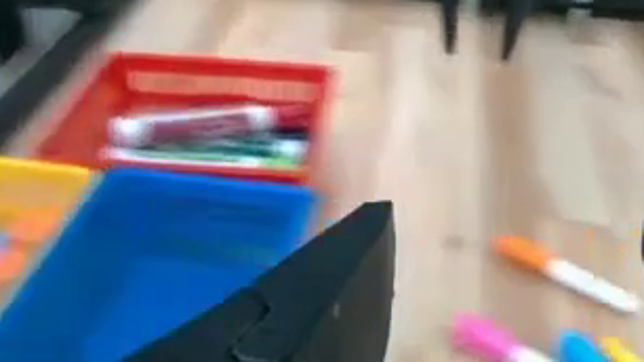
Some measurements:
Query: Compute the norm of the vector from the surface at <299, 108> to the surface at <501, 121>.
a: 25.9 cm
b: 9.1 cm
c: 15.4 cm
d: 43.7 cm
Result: c: 15.4 cm
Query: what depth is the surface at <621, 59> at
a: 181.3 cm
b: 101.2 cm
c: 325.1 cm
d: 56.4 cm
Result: d: 56.4 cm
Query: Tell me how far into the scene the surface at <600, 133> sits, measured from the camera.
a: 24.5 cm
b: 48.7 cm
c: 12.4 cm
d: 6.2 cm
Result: b: 48.7 cm
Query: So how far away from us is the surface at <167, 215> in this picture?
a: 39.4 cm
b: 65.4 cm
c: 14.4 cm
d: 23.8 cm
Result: a: 39.4 cm
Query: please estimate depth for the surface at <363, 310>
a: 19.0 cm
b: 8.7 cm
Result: b: 8.7 cm
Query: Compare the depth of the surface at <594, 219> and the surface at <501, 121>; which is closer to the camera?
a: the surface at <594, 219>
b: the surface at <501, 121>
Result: a: the surface at <594, 219>
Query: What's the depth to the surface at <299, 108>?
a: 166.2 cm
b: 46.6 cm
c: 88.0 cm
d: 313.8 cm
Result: b: 46.6 cm
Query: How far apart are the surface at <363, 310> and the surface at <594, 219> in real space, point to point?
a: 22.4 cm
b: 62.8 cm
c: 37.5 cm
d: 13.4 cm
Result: c: 37.5 cm
